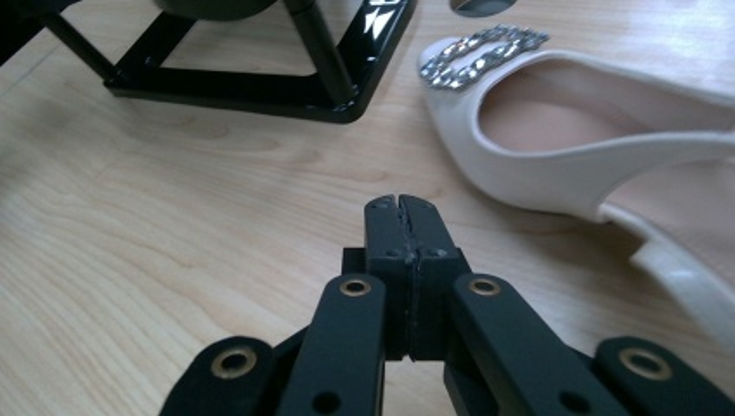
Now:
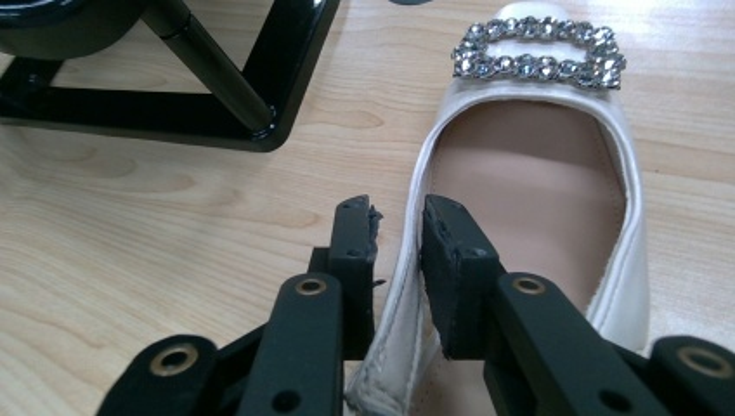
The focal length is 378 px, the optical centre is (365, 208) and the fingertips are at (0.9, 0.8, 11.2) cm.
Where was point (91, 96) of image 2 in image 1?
[196, 74]
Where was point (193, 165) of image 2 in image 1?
[279, 131]
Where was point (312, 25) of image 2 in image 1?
[391, 29]
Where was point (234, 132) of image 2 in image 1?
[318, 106]
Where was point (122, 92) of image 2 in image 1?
[224, 73]
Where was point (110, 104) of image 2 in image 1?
[213, 81]
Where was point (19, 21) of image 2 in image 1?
out of view
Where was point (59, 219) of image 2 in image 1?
[160, 169]
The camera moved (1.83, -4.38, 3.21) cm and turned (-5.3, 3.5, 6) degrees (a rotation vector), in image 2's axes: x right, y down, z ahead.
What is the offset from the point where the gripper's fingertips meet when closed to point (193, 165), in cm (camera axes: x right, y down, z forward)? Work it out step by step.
In image 1: (279, 131)
Lens distortion: small
Without the rotation = (279, 131) rotated by (5.3, -3.5, -6) degrees = (242, 103)
Shift in y = 103 − 165 = -62 px
Pixels from centre = 103 − 208 = -105 px
Depth = (focal length × move down − pixels from centre × move ahead) ÷ shift = (378 × (-4.38) − (-105) × 3.21) ÷ (-62) = (-1655.64 − (-337.05)) ÷ (-62) = -1318.59 ÷ (-62) = 21.3 cm
Right of the camera = (x − centre x) × depth ÷ focal length = (193 − 365) × 21.3 ÷ 378 = -9.7 cm
Down from the camera = (y − centre y) × depth ÷ focal length = (165 − 208) × 21.3 ÷ 378 = -2.4 cm
Offset = (right, down, depth) − fingertips = (-9.7, -2.4, 21.3) − (0.9, 0.8, 11.2) = (-10.6, -3.2, 10.1) cm
Is that point where the fingertips would close? no
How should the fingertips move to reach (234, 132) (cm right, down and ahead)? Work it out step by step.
In image 1: (318, 106)
Lens distortion: small
Without the rotation = (318, 106) rotated by (5.3, -3.5, -6) degrees = (280, 73)
Shift in y = 73 − 132 = -59 px
Pixels from centre = 73 − 208 = -135 px
Depth = (focal length × move down − pixels from centre × move ahead) ÷ shift = (378 × (-4.38) − (-135) × 3.21) ÷ (-59) = (-1655.64 − (-433.35)) ÷ (-59) = -1222.29 ÷ (-59) = 20.7 cm
Right of the camera = (x − centre x) × depth ÷ focal length = (234 − 365) × 20.7 ÷ 378 = -7.2 cm
Down from the camera = (y − centre y) × depth ÷ focal length = (132 − 208) × 20.7 ÷ 378 = -4.2 cm
Offset = (right, down, depth) − fingertips = (-7.2, -4.2, 20.7) − (0.9, 0.8, 11.2) = (-8.1, -5.0, 9.5) cm
Is that point where the fingertips would close? no
